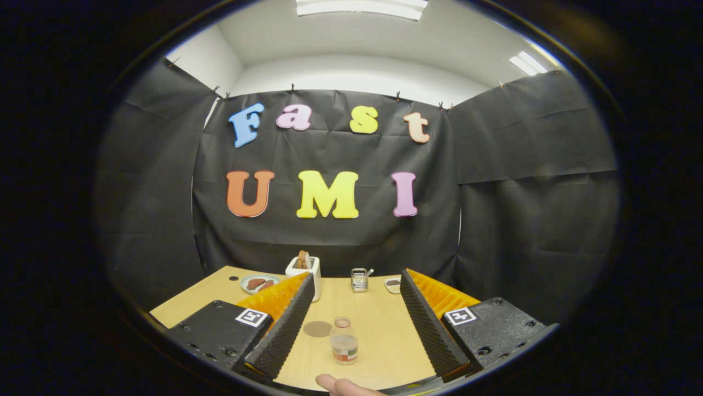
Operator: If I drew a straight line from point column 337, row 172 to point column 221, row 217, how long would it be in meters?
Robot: 0.800 m
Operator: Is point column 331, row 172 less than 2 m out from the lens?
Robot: Yes
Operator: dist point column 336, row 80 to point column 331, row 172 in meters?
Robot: 0.982 m
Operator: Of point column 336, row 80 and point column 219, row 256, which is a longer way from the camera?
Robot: Point column 336, row 80
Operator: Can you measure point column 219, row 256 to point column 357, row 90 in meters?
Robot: 1.699 m
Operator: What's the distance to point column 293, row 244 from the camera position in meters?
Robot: 0.940 m
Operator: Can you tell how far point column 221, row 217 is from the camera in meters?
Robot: 0.884 m
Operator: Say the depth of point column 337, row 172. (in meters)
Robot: 1.029 m
